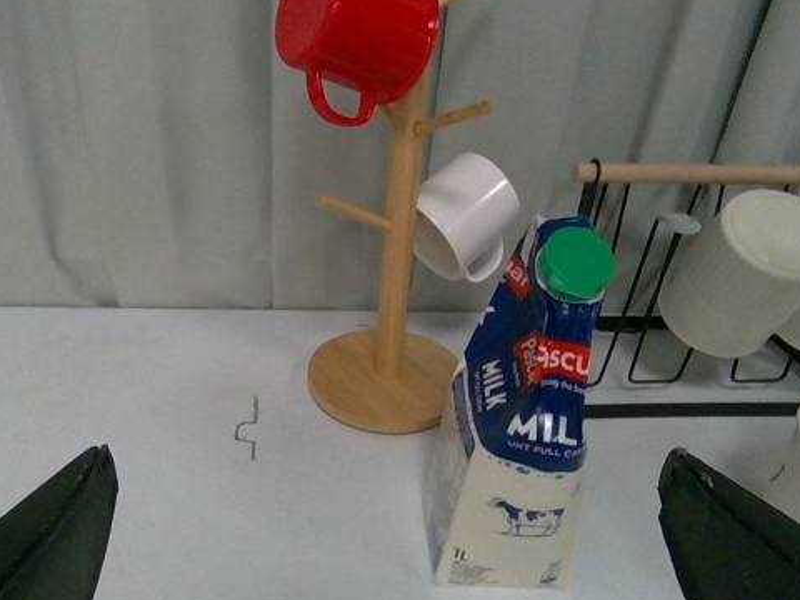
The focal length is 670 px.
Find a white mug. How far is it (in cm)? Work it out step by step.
Position in the image: (757, 262)
Edges: (706, 227), (792, 313)
Size in pixels = sqrt((792 - 706)**2 + (313 - 227)**2) = 122 px
Actual size ~ 7.6 cm
Distance from the camera = focal length * actual size / size in pixels = 670 * 7.6 / 122 = 41.7 cm
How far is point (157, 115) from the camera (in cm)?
49.2
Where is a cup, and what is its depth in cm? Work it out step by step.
Position in the image: (469, 204)
Edges: (442, 275), (484, 157)
Size in pixels = sqrt((484 - 442)**2 + (275 - 157)**2) = 125 px
Actual size ~ 8.9 cm
Distance from the camera = focal length * actual size / size in pixels = 670 * 8.9 / 125 = 47.7 cm
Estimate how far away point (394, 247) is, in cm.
45.4
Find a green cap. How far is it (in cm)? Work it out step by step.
Position in the image: (575, 265)
Edges: (542, 250), (611, 273)
Size in pixels = sqrt((611 - 542)**2 + (273 - 250)**2) = 73 px
Actual size ~ 2.9 cm
Distance from the camera = focal length * actual size / size in pixels = 670 * 2.9 / 73 = 26.6 cm
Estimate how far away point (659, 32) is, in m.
0.482
